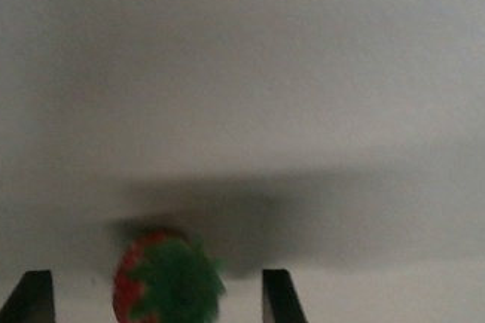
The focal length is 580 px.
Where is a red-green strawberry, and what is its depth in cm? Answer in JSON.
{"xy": [167, 285], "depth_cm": 15.4}
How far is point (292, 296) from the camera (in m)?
0.139
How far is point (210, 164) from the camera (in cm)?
16.1
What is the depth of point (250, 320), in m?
0.187
